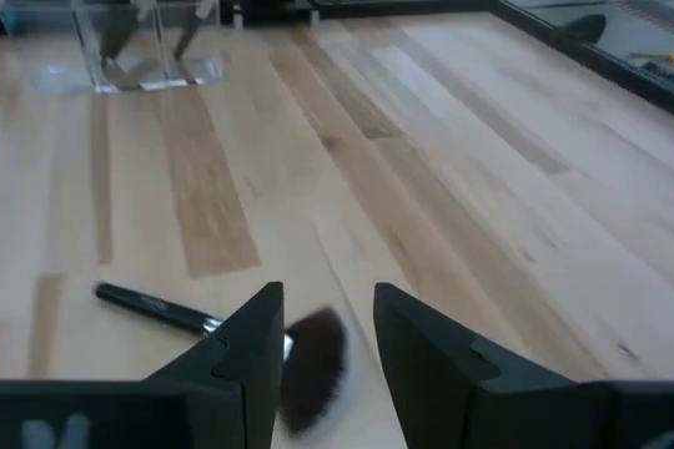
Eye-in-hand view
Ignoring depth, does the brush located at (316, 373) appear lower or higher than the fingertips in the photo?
Lower.
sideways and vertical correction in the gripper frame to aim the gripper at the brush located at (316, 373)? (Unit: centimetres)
Right by 0.3 centimetres, then down by 9.0 centimetres.
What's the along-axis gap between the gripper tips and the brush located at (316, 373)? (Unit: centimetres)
7.5 centimetres.
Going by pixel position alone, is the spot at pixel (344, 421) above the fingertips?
No.
